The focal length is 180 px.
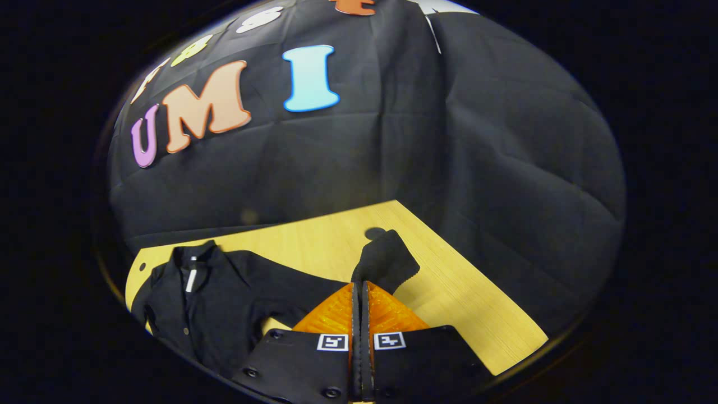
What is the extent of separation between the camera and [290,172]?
0.525 metres

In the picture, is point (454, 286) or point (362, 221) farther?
point (362, 221)

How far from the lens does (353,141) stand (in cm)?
52.1

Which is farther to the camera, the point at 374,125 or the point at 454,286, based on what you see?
the point at 374,125

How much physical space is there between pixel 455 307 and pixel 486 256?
1.928 ft

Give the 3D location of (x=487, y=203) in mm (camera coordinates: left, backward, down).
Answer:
(-514, -591, -70)

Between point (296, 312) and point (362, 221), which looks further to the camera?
point (362, 221)

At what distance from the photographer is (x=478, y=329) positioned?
0.180 m

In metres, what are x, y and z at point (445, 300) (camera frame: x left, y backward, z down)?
(-0.144, -0.247, 0.148)

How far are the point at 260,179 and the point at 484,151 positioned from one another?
2.584ft

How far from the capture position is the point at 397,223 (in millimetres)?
469

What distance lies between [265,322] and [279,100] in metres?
0.615

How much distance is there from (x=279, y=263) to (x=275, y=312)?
0.435ft

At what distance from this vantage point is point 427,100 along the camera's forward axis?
0.499 m

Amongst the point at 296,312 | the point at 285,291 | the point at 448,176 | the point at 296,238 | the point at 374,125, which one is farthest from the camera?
the point at 448,176

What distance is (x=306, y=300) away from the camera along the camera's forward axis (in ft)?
0.871

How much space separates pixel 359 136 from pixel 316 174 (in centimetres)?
19.0

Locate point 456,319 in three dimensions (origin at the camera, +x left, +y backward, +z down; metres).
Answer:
(-0.152, -0.209, 0.171)

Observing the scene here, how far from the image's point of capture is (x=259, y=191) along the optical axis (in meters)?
0.531

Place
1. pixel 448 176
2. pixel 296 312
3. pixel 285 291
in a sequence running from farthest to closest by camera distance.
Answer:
pixel 448 176, pixel 285 291, pixel 296 312

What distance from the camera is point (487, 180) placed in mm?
555

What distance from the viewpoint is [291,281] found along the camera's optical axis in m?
0.303

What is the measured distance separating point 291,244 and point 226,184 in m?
0.350
